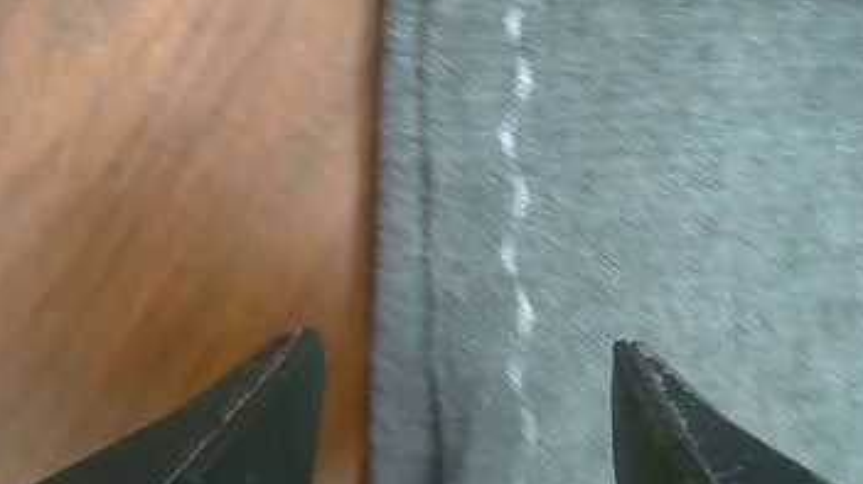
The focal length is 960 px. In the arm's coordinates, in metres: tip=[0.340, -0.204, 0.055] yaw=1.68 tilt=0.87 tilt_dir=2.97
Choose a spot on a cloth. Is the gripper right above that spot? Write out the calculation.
Cloth: pixel (849, 109)
Where the gripper would land: (406, 324)
Error right in the picture: about 0.106 m
Error up in the picture: about 0.045 m
Picture right, in the arm's axes = (cos(yaw), sin(yaw)) = (cos(1.68), sin(1.68)) = (-0.109, 0.994)
Picture up, in the arm's axes = (-sin(yaw), cos(yaw)) = (-0.994, -0.109)
Move = error right * picture right + error up * picture up = 0.106 * (-0.109, 0.994) + 0.045 * (-0.994, -0.109) = (-0.056, 0.100) m
Goal = tip + move = (0.340, -0.204) + (-0.056, 0.100) = (0.284, -0.104) m
Distance to move = sqrt((-0.056)^2 + 0.100^2) = 0.115 m
Lined up (within 0.02 m)? 0.115 >= 0.02, so no
